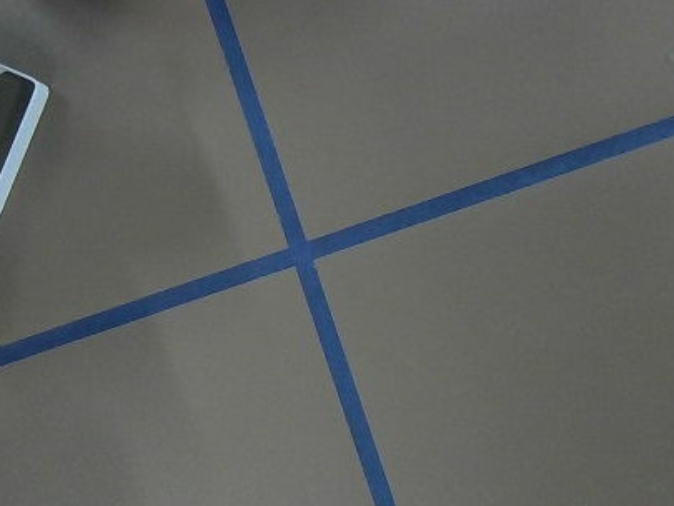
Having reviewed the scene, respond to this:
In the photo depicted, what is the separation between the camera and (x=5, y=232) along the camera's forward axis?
1.312 ft

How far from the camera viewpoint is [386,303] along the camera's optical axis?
15.33 inches

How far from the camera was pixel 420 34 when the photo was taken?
0.39m

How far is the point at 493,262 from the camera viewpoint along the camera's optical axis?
387mm

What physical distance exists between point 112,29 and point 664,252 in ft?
0.99

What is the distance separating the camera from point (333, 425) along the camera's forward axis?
0.39 metres

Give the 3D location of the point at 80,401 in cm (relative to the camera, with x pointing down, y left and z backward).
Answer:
(7.7, 13.3, -39.9)

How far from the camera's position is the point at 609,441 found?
38.4 centimetres

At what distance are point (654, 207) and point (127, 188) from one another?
265 millimetres

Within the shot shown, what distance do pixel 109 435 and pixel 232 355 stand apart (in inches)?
3.03

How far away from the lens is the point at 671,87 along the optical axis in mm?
384

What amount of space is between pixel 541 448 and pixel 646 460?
0.05m

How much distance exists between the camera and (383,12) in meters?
0.39

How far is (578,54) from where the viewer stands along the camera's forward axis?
387mm

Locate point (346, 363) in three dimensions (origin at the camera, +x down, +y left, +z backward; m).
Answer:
(0.056, -0.005, -0.389)

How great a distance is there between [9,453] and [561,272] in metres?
0.30

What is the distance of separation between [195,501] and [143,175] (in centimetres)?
16.9

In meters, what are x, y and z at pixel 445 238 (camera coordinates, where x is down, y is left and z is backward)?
(-0.007, -0.054, -0.389)
